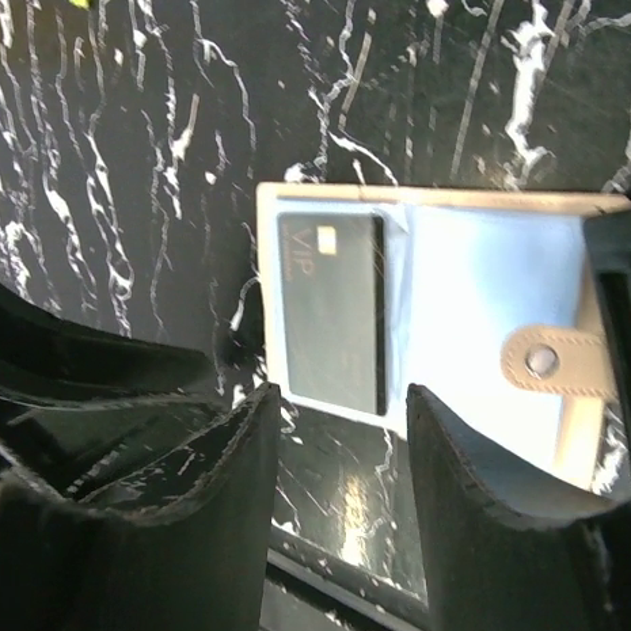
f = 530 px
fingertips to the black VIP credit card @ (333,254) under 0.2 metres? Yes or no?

yes

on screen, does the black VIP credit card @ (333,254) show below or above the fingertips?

above

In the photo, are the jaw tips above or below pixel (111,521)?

above

